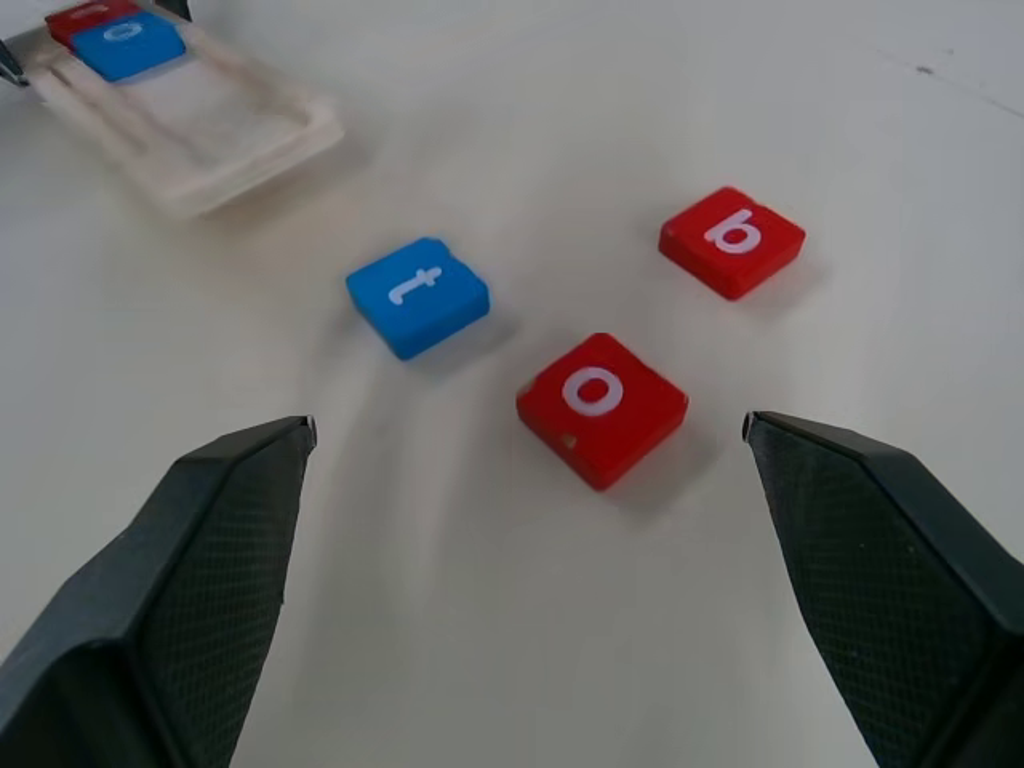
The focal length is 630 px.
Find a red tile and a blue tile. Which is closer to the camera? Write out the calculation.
Red tile: at (599, 407), depth ≈ 15.6 cm
Blue tile: at (418, 295), depth ≈ 18.1 cm
Depths: 15.6 < 18.1
Closer to the camera: red tile
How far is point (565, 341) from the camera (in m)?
0.181
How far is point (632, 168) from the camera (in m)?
0.223
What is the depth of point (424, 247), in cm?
19.3
